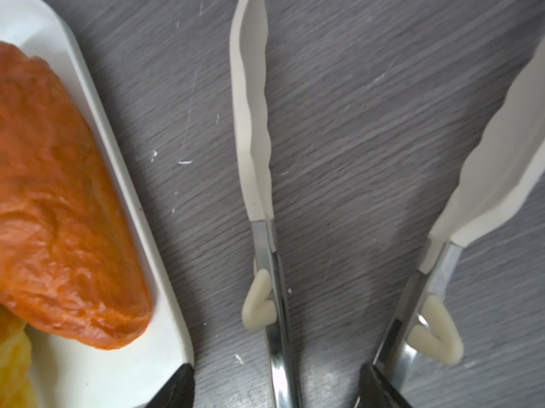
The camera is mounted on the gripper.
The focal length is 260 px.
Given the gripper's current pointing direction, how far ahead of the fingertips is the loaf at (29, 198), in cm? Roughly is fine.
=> About 3 cm
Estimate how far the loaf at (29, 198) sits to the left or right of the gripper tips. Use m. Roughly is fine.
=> Left 0.09 m
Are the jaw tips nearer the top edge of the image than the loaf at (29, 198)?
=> No
